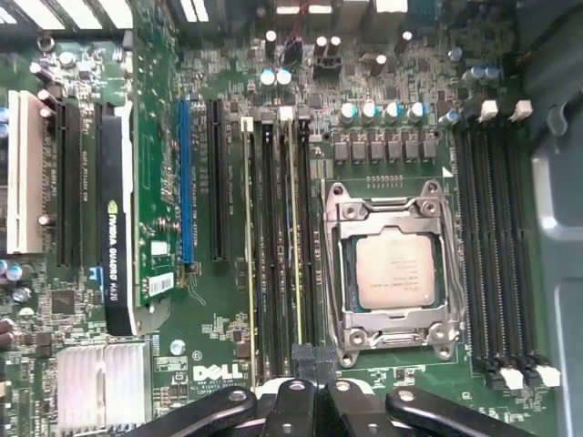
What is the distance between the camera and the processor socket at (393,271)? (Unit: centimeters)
19.9 cm, roughly.

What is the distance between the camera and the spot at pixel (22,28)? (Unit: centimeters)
19.8 cm, roughly.

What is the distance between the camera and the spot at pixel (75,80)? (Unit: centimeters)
20.5 cm, roughly.

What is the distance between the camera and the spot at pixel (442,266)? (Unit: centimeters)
20.6 cm, roughly.

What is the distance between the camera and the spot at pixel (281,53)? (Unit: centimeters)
21.2 cm, roughly.

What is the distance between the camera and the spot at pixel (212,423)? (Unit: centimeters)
9.1 cm, roughly.

